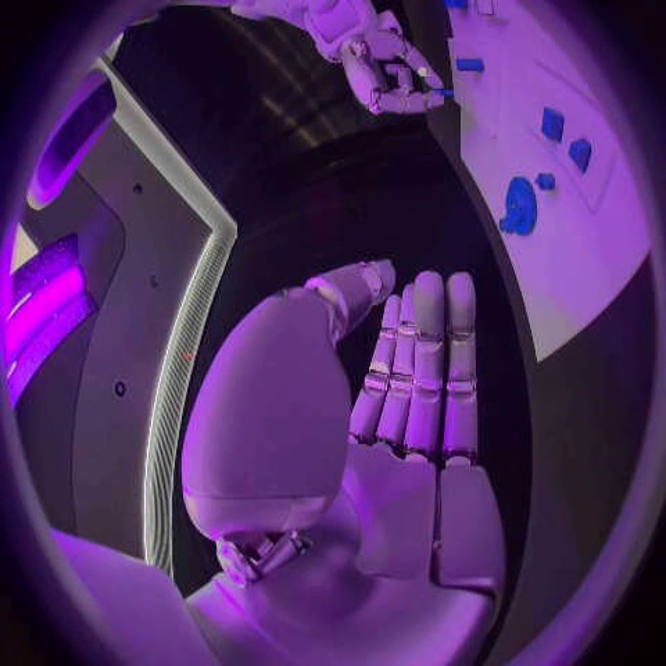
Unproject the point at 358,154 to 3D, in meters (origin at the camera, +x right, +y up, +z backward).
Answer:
(0.131, 0.815, -0.879)

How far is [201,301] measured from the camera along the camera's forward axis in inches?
52.55

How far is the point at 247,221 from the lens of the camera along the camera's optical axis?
55.95 inches

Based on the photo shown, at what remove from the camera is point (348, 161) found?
0.91 metres

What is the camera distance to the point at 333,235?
0.83 metres

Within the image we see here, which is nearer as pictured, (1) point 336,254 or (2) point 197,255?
(1) point 336,254

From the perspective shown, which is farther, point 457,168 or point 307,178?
point 307,178

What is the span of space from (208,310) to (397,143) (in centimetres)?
163.9

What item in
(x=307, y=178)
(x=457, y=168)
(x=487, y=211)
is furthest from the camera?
(x=307, y=178)

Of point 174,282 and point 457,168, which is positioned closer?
point 457,168

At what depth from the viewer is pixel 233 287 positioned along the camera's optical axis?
1209mm

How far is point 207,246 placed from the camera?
4.673 feet

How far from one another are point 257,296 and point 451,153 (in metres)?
1.02

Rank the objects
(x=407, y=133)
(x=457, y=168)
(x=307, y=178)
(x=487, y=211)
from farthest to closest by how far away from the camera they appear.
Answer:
1. (x=307, y=178)
2. (x=407, y=133)
3. (x=457, y=168)
4. (x=487, y=211)

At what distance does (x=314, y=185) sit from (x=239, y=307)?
0.77 meters

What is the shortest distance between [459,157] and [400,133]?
69.2 centimetres

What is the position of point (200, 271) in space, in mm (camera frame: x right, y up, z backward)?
(-1165, 435, -1347)

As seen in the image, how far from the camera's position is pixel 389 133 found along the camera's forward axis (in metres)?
0.76

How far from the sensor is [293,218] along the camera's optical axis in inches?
40.84

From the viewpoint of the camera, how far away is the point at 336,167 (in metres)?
0.96

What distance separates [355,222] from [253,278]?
27.33 inches

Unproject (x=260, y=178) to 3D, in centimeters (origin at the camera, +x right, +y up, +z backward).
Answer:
(-57.9, 96.0, -119.2)

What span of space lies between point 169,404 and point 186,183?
64.40 inches
